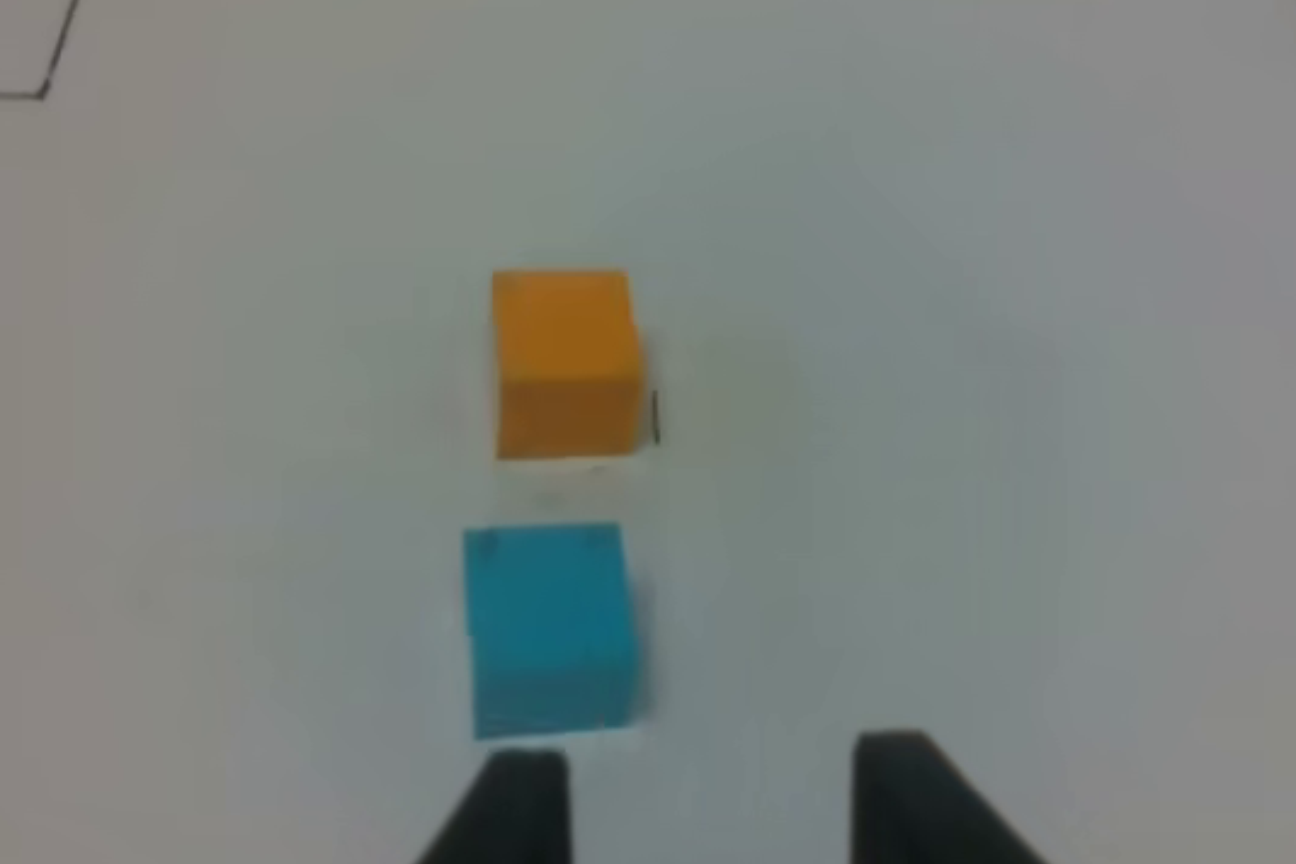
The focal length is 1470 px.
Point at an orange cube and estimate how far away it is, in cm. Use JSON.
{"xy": [571, 350], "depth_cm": 40.9}
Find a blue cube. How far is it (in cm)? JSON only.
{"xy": [554, 641], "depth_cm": 35.9}
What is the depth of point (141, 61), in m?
0.532
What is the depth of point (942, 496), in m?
0.443
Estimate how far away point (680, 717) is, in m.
0.389
